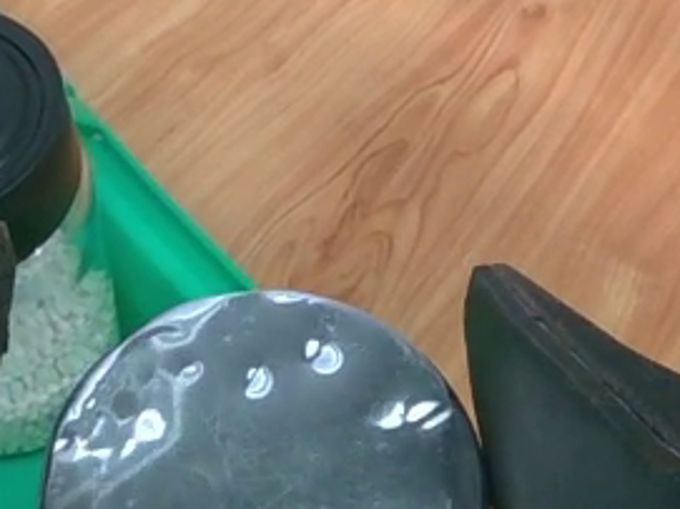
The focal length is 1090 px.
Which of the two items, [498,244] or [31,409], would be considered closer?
[31,409]

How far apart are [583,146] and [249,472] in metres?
0.259

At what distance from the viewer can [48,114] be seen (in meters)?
0.219

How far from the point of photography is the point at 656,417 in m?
0.096

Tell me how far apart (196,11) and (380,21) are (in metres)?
0.067

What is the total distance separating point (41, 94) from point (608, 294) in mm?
188

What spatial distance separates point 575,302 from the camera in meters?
0.334

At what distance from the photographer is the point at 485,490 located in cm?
13.3

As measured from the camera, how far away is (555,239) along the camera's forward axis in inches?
13.58

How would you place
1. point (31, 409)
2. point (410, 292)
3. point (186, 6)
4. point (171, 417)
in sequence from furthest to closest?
point (186, 6) > point (410, 292) > point (31, 409) > point (171, 417)

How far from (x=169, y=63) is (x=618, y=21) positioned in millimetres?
164

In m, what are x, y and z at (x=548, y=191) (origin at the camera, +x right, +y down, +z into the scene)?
(0.066, -0.021, 0.355)

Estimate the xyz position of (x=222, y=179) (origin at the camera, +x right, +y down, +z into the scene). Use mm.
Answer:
(-39, -25, 348)

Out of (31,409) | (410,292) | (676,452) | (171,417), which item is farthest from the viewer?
(410,292)

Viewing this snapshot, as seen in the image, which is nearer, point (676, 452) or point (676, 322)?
point (676, 452)

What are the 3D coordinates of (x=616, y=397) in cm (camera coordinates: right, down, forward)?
(2.4, 1.2, 10.0)

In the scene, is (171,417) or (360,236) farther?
(360,236)

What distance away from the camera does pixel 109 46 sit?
1.232 ft

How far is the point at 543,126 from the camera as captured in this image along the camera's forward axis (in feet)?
1.212

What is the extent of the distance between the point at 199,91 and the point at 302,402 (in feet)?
0.812

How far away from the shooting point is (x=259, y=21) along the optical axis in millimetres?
388

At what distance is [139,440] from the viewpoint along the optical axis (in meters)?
0.133
